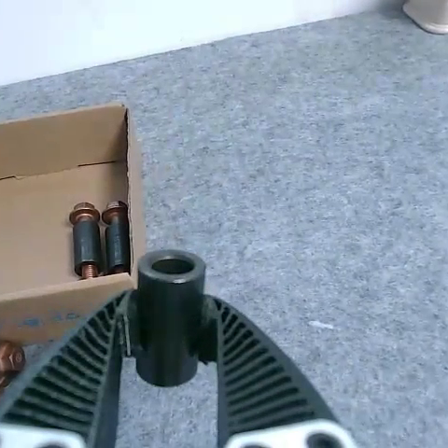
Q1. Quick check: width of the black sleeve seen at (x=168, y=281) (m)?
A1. Roughly 0.016 metres.

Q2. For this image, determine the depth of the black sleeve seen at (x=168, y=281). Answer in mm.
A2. Roughly 100 millimetres.

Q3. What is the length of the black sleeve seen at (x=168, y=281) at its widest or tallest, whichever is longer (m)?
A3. Roughly 0.037 metres.

